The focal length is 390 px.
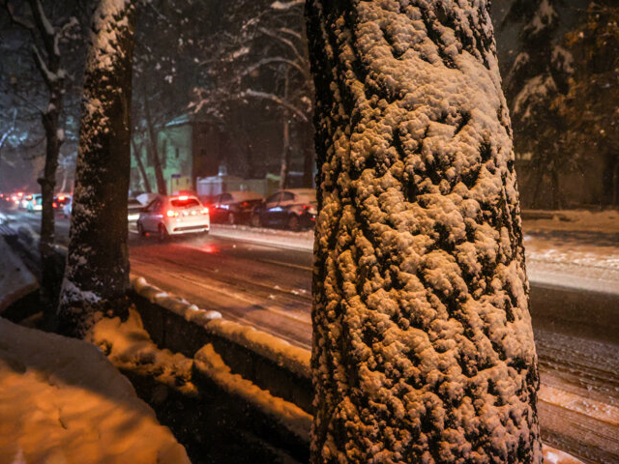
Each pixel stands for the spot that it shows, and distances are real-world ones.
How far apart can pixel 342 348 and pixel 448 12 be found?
1.22 m

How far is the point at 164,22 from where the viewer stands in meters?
13.7

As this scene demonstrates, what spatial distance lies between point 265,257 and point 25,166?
8414 centimetres

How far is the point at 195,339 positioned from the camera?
13.8 ft

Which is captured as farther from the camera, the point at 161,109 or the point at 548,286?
the point at 161,109

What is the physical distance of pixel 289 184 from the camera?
1445 inches

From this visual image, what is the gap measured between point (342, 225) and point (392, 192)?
212 mm

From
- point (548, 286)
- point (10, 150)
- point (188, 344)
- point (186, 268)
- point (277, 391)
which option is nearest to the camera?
point (277, 391)

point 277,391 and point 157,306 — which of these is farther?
point 157,306

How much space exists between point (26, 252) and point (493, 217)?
16.9m

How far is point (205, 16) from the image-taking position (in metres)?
21.2

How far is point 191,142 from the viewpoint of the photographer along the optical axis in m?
40.4

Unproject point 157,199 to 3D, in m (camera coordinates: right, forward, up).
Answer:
(-6.18, 15.84, 1.31)

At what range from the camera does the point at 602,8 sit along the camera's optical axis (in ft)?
33.9

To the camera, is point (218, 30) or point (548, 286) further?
point (218, 30)

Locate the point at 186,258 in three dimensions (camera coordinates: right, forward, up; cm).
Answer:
(-355, 1126, -77)

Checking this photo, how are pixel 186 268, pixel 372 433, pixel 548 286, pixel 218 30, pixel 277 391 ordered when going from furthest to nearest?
pixel 218 30 → pixel 186 268 → pixel 548 286 → pixel 277 391 → pixel 372 433

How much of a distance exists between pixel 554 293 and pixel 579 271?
2.23 m

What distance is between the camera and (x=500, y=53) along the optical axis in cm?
2550

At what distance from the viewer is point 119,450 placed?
266cm

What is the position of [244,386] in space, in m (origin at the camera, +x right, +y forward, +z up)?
(-0.57, 3.43, -1.35)

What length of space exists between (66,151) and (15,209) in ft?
35.5

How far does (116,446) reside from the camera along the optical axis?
271cm
